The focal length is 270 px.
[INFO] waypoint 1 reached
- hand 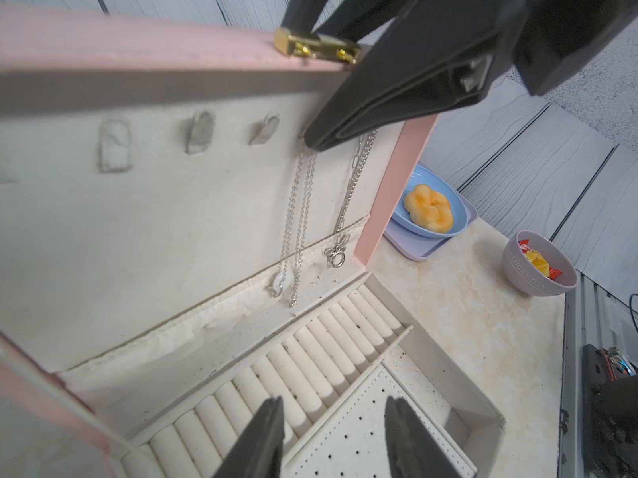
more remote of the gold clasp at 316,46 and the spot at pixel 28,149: The gold clasp at 316,46
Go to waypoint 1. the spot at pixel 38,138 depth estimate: 67 millimeters
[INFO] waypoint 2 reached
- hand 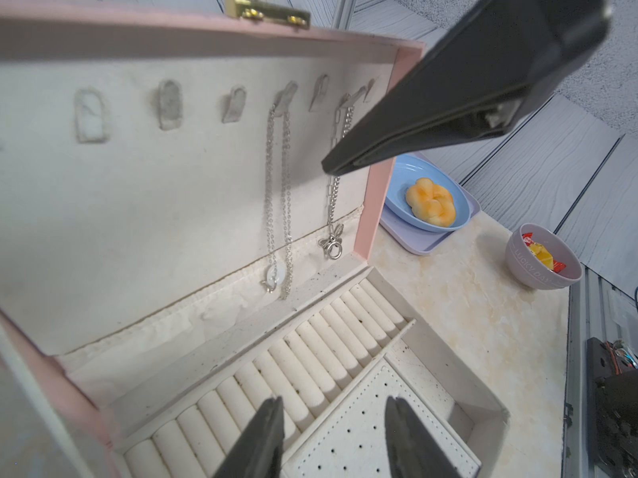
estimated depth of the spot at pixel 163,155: 105 millimeters
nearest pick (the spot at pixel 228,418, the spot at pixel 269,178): The spot at pixel 269,178
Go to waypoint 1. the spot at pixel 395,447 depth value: 76 millimeters
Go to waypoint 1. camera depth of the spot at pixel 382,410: 202 millimeters
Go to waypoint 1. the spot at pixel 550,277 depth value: 453 millimeters
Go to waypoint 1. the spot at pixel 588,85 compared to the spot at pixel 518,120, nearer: The spot at pixel 588,85
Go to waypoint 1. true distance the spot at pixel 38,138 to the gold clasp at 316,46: 91 millimeters
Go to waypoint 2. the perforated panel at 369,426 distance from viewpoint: 183 millimeters
